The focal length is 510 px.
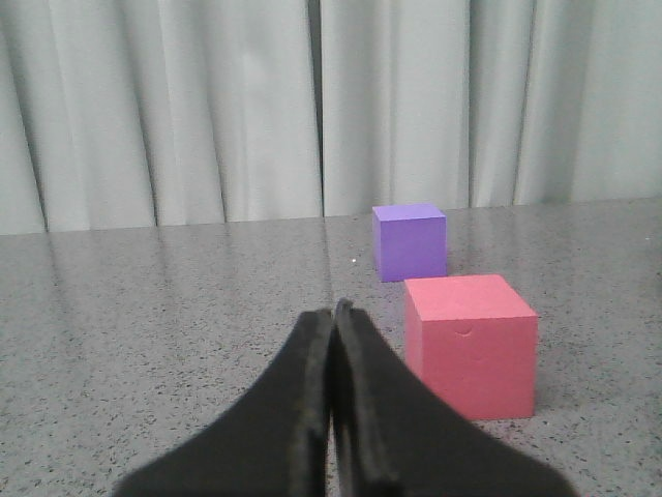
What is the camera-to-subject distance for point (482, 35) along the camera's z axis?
0.687m

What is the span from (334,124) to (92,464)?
20.39 inches

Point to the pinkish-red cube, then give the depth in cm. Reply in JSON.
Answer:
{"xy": [472, 344], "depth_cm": 26.7}

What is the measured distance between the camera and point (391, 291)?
1.488ft

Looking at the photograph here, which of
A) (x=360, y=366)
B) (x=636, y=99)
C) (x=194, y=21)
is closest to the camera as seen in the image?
(x=360, y=366)

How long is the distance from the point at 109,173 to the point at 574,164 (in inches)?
25.77

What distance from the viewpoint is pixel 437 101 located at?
68.9 cm

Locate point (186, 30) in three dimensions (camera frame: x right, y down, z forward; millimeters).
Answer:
(-186, -252, 659)

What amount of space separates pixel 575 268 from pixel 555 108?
302 millimetres

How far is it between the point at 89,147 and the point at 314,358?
690 millimetres

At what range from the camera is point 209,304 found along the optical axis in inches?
17.70

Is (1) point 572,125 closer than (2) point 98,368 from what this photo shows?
No

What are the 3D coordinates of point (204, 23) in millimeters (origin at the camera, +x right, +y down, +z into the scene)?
(-167, -267, 672)

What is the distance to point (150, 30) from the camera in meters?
0.673

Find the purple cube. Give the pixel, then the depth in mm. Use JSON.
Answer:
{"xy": [411, 240], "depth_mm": 467}

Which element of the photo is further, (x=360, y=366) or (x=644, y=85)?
(x=644, y=85)

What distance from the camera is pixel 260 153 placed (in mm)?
712

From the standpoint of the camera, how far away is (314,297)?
451 millimetres

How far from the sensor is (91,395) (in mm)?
324
